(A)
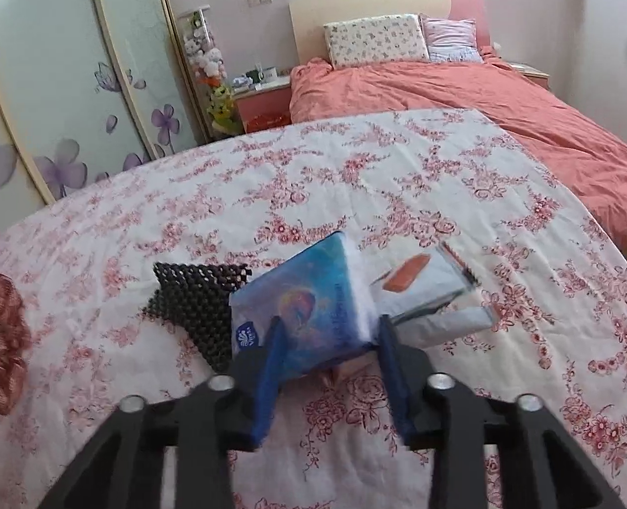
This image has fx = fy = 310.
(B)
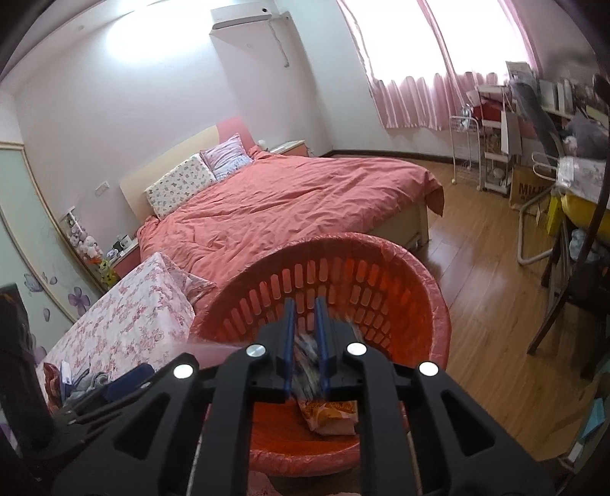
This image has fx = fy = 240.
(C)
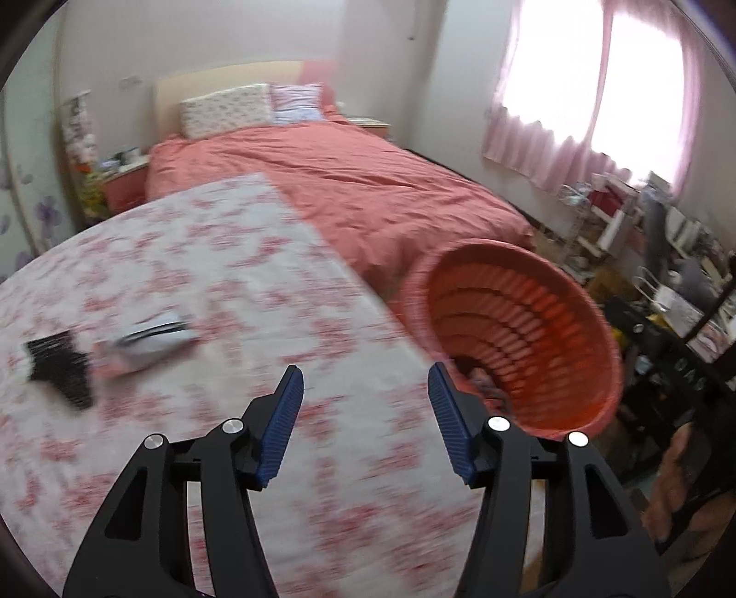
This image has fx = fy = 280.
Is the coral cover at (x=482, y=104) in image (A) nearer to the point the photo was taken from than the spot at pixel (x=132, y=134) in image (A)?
yes
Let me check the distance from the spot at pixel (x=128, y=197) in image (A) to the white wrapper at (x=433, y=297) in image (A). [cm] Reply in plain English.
Looks like 37.2 cm.
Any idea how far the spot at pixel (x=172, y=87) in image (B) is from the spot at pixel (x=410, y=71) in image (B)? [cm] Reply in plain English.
My estimate is 239.1 cm.
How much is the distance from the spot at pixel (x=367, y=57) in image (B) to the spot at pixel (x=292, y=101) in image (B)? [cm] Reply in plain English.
116.5 cm
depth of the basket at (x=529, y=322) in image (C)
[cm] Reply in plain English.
38.7 cm or so.
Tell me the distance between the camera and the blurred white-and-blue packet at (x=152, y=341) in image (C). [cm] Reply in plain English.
Close to 16.1 cm.
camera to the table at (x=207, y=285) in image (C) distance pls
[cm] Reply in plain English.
Roughly 23.0 cm.
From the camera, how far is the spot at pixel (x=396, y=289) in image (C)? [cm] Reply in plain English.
Depth: 77.9 cm.
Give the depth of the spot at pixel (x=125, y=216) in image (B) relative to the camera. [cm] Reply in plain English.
Around 192.0 cm.
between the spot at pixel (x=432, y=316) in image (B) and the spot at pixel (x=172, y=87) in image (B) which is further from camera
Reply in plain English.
The farther one is the spot at pixel (x=172, y=87) in image (B).
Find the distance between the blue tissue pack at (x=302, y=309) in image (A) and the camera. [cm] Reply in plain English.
Somewhere near 11.8 cm.
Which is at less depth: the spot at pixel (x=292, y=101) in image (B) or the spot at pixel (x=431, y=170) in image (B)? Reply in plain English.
The spot at pixel (x=431, y=170) in image (B).
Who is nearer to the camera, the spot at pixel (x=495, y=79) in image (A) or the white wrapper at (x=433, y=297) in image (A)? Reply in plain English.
The white wrapper at (x=433, y=297) in image (A) is closest.
